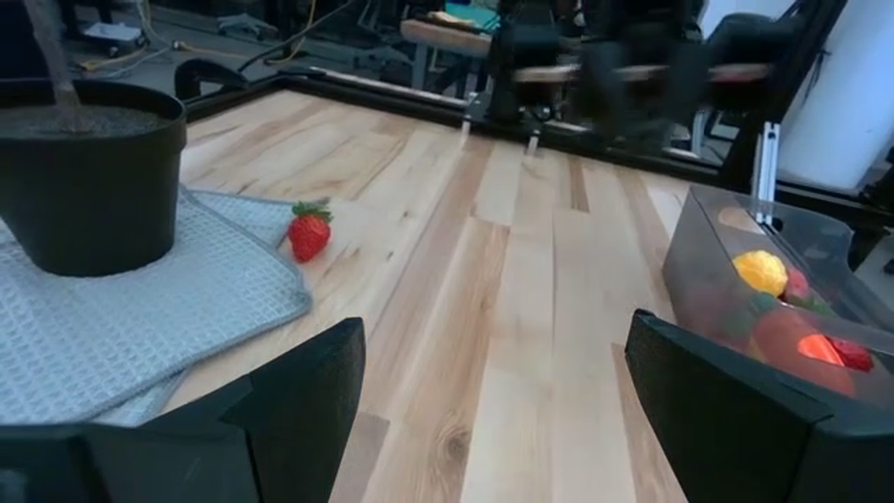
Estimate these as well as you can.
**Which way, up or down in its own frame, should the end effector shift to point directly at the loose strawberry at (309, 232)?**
Down.

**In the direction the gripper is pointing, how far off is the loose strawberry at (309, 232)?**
248 millimetres.

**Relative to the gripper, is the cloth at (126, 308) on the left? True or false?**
True.

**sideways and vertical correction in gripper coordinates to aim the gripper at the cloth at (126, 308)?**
212 millimetres to the left and 69 millimetres down.

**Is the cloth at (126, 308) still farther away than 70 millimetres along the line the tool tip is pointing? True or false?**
True.

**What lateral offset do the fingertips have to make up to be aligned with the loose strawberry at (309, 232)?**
124 millimetres to the left.

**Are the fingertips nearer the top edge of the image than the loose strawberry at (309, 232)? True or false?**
False.

